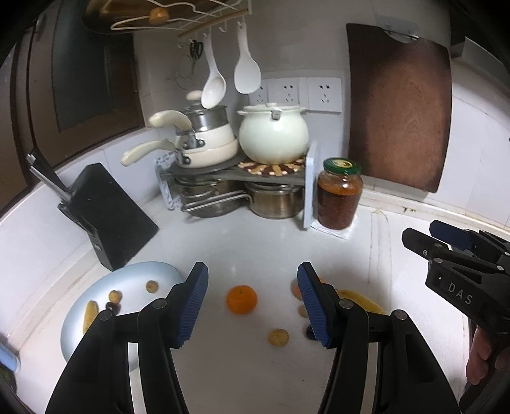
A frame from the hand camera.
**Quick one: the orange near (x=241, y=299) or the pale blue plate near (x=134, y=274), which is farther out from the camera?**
The pale blue plate.

